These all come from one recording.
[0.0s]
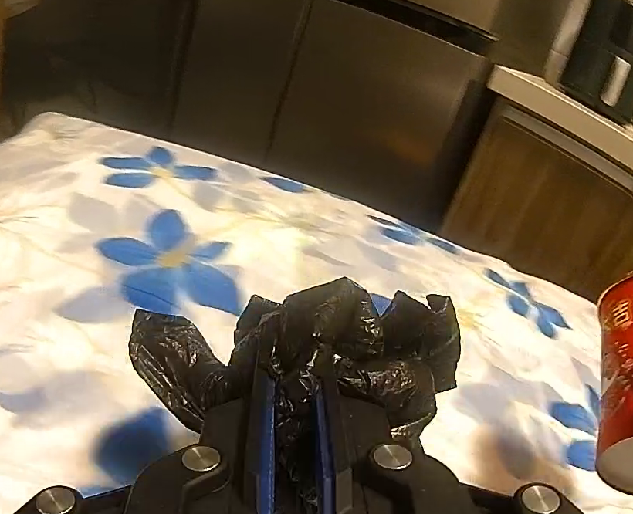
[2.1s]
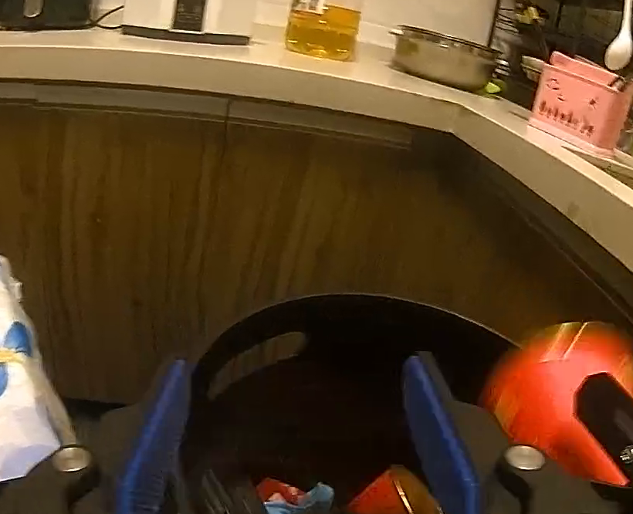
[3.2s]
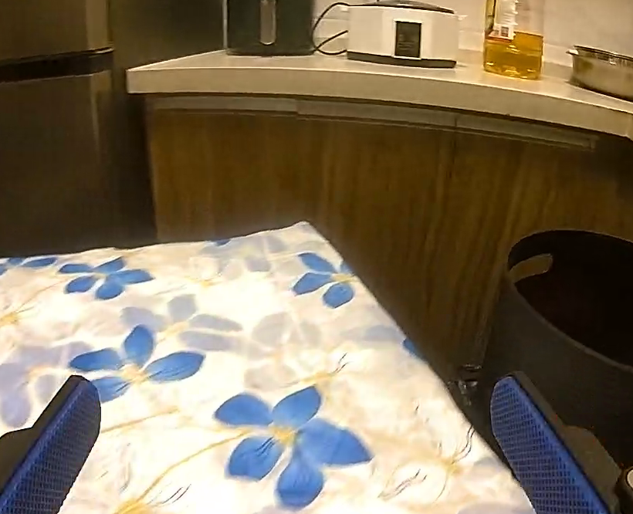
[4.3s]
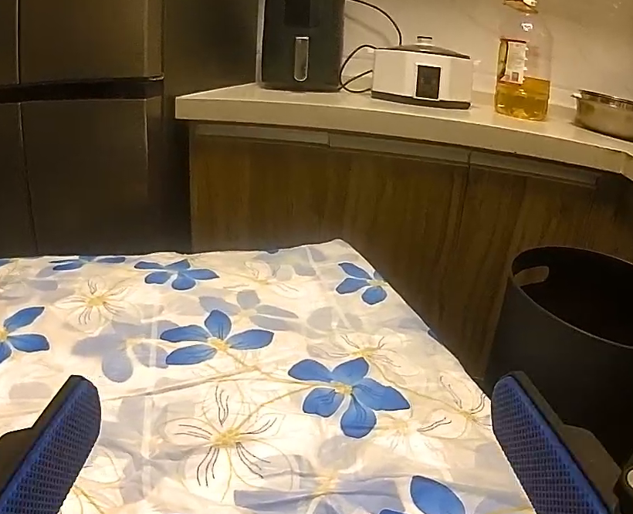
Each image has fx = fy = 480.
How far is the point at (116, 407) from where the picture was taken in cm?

Its depth is about 32.9 centimetres.

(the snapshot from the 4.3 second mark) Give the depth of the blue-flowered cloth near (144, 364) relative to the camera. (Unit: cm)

I'd say 38.1 centimetres.

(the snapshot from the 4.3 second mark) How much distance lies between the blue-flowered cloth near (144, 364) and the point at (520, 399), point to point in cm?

approx 34.7 centimetres

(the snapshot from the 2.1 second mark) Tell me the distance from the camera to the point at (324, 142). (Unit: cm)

I'd estimate 70.4 centimetres.

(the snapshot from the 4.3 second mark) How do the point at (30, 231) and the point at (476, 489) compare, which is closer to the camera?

The point at (476, 489) is closer.

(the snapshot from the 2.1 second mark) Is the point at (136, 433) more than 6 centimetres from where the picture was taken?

Yes

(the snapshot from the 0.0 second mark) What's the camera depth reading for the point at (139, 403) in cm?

Close to 20.2 centimetres.

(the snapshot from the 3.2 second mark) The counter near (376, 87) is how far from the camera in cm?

Around 79.9 centimetres.

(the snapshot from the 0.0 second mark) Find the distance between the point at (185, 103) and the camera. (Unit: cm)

It's roughly 115.9 centimetres from the lens.

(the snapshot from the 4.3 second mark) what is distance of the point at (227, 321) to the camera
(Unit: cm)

The camera is 46.0 centimetres from the point at (227, 321).

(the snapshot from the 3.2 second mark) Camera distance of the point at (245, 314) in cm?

Approximately 42.6 centimetres.

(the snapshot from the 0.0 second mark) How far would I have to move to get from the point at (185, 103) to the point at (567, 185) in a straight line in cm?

~92.3 centimetres

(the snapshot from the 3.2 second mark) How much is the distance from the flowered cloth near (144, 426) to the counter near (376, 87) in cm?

approx 69.6 centimetres

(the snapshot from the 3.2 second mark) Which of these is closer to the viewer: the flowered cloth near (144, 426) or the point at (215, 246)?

That would be the flowered cloth near (144, 426).

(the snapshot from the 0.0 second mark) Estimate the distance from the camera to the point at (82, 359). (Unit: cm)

The point at (82, 359) sits about 20.9 centimetres away.

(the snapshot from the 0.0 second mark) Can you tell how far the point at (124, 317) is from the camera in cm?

Somewhere near 24.3 centimetres.

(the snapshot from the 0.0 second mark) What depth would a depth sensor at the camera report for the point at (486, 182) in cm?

91.5 centimetres from the camera.

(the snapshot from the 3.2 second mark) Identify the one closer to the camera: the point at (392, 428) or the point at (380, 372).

Looks like the point at (392, 428).

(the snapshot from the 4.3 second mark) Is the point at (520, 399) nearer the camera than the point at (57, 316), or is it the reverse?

The point at (520, 399), I think.

